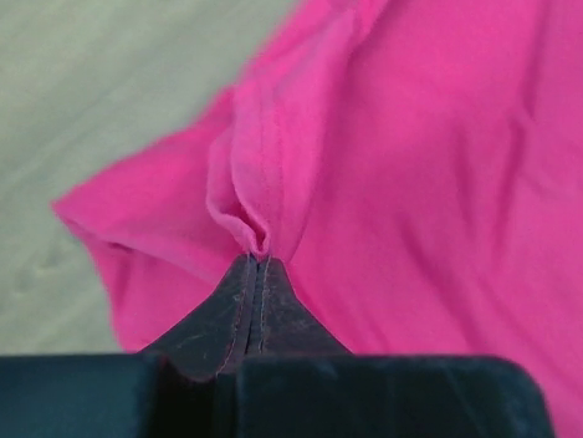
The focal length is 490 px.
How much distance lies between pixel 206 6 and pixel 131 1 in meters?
0.050

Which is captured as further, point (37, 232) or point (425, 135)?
point (37, 232)

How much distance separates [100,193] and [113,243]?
0.032 metres

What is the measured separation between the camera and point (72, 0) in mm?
309

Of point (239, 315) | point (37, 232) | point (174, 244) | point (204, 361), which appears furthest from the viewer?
point (37, 232)

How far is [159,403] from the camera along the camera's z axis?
0.126 feet

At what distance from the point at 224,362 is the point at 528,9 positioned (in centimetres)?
29.0

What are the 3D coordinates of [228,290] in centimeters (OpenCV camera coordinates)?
(-1.4, 1.6, 11.0)

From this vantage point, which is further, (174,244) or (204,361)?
(174,244)

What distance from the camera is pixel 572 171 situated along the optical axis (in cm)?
28.3

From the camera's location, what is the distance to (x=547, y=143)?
283mm

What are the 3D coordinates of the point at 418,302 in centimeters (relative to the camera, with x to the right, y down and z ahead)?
(7.5, 5.0, 29.2)

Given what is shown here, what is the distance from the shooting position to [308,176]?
0.260 m

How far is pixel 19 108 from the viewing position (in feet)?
1.034

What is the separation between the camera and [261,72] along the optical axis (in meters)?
0.287

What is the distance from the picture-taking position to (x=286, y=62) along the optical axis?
0.922 ft

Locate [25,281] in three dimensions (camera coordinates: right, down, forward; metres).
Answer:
(-0.178, 0.042, 0.319)

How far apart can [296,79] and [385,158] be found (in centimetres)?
7.0

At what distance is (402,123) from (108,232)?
0.185 m

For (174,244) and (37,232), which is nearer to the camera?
(174,244)

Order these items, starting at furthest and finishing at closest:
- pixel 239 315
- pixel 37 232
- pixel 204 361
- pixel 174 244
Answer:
pixel 37 232 → pixel 174 244 → pixel 239 315 → pixel 204 361

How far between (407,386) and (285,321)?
0.196 feet

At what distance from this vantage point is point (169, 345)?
0.080 meters
